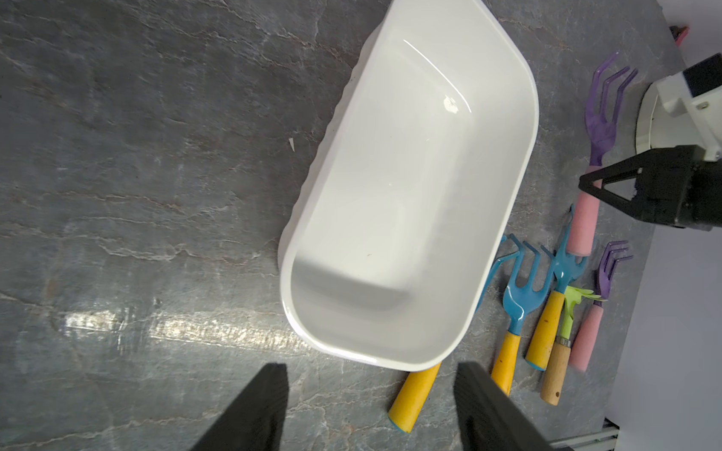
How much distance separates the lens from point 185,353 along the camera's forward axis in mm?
201

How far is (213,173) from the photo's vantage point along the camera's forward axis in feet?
0.633

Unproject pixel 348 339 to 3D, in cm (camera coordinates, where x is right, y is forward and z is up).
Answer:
(-0.8, 19.4, -7.1)

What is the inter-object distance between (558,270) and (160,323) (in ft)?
1.516

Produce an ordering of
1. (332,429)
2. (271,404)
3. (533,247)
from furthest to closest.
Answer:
(533,247) → (332,429) → (271,404)

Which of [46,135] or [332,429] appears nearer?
[46,135]

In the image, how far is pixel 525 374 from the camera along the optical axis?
411 millimetres

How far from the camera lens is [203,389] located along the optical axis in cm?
21.0

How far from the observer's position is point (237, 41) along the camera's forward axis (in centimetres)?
18.8

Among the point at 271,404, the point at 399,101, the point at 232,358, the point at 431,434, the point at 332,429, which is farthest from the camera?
the point at 431,434

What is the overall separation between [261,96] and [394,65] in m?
0.112

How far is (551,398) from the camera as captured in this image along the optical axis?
40.6 centimetres

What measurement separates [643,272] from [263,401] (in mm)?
817

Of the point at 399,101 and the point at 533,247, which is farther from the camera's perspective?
the point at 533,247

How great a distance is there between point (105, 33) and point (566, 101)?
468 mm

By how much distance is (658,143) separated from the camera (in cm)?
46.3

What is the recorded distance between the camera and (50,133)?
6.13 inches

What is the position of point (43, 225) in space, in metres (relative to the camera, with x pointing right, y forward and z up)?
(-0.173, 0.160, 0.000)

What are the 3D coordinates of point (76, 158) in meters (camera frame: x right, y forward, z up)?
(-0.158, 0.162, 0.035)

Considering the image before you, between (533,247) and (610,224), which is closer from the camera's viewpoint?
(533,247)

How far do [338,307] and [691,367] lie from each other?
74.5 cm

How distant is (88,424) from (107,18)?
0.735 ft

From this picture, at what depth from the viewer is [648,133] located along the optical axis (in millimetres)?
458
